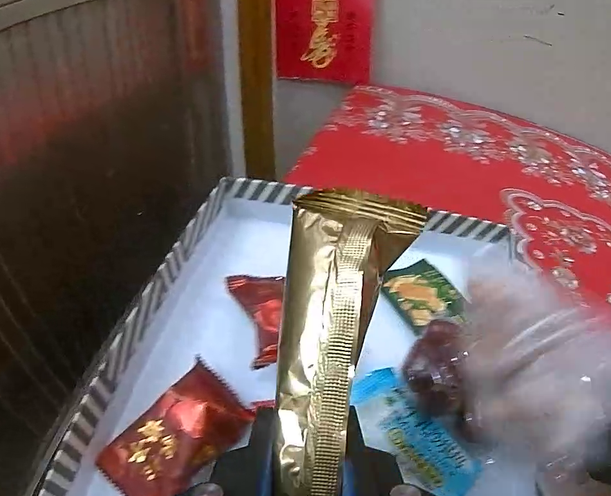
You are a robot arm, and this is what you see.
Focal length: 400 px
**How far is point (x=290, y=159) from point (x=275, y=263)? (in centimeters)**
57.6 cm

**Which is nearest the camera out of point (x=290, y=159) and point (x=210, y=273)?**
point (x=210, y=273)

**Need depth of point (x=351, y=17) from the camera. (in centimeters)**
59.2 cm

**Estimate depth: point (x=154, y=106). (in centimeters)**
47.6 cm

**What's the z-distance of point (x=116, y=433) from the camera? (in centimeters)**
17.1 cm

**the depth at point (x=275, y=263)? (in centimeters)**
27.6 cm

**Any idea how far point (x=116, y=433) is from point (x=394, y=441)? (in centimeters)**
14.0 cm

